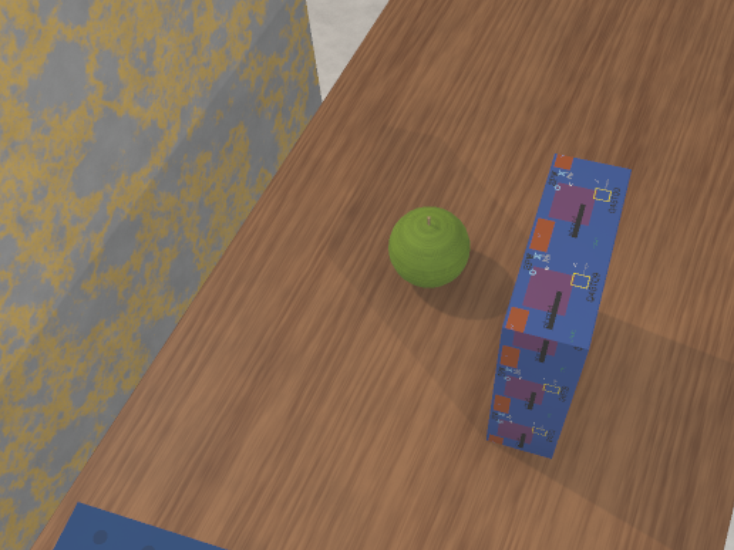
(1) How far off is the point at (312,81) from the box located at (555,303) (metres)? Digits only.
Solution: 1.271
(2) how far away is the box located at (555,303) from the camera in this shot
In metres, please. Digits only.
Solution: 0.545
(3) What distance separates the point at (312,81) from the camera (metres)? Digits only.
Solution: 1.718
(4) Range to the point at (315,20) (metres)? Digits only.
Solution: 2.092
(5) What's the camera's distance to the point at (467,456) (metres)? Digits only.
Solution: 0.694
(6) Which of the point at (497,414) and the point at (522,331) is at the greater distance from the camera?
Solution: point at (497,414)
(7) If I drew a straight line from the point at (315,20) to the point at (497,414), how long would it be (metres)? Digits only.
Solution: 1.646
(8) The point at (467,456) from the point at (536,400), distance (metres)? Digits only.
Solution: 0.116
